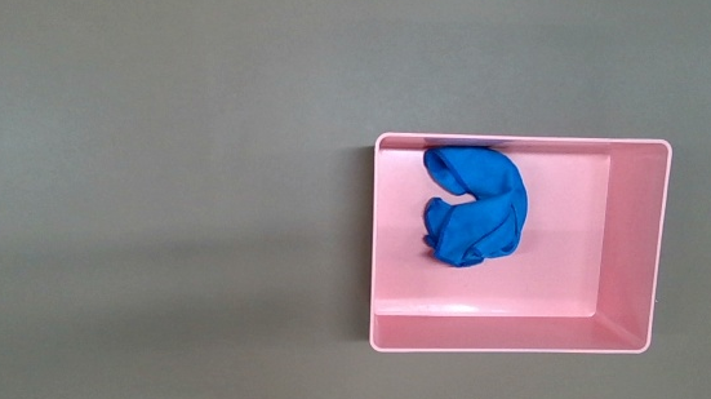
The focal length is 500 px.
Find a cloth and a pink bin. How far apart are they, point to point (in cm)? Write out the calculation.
Cloth: at (479, 230), depth ~ 60.7 cm
Pink bin: at (576, 288), depth ~ 66.6 cm
Difference in the image plane ~ 16.6 cm
Depth difference = 66.6 - 60.7 = 5.9 cm
Straight-line distance = sqrt(difference in the image plane**2 + depth difference**2) = sqrt(16.6**2 + 5.9**2) = 17.6 cm
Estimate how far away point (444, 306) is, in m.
0.666
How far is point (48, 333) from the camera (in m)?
0.662
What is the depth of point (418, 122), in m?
0.630
